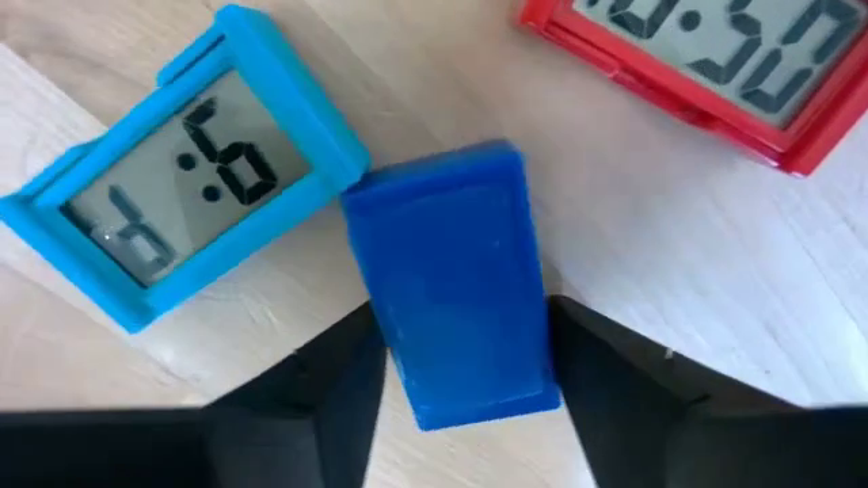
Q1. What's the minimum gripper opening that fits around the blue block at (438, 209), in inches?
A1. 1.4 inches

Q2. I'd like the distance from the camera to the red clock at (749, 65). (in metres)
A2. 0.079 metres

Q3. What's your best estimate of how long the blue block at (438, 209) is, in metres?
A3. 0.062 metres

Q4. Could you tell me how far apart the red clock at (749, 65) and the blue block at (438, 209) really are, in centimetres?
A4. 6.2 centimetres

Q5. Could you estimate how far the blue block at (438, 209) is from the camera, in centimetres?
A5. 8.4 centimetres

